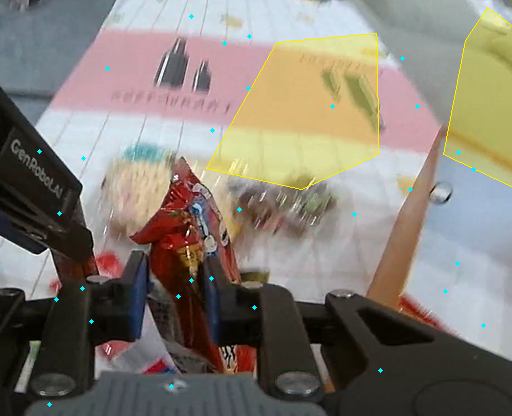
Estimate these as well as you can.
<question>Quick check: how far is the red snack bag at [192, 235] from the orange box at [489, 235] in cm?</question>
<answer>38.3 cm</answer>
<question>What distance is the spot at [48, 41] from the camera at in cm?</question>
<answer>148.5 cm</answer>
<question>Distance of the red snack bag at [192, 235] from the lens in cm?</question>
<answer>14.3 cm</answer>
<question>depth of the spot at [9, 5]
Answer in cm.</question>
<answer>176.9 cm</answer>
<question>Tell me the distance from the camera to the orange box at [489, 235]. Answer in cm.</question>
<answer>40.5 cm</answer>
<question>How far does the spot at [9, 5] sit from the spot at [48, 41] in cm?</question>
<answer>66.2 cm</answer>
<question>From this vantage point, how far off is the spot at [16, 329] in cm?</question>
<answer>7.4 cm</answer>
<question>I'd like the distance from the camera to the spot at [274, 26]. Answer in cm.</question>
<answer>80.6 cm</answer>
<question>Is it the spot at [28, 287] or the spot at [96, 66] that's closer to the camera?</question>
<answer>the spot at [28, 287]</answer>
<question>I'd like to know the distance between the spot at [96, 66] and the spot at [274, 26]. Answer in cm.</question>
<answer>39.9 cm</answer>
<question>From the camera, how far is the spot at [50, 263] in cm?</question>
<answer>32.4 cm</answer>
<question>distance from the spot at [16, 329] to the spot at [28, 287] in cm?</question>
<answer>26.8 cm</answer>
